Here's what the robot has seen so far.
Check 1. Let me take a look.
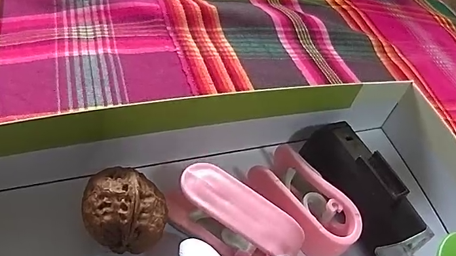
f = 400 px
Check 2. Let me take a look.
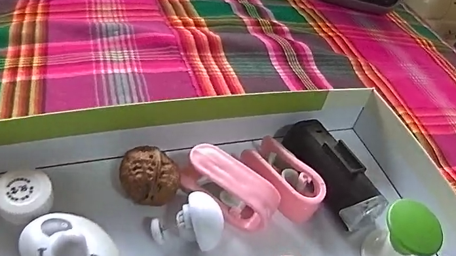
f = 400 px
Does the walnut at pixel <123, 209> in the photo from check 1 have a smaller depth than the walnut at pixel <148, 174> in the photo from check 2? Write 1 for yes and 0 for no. 1
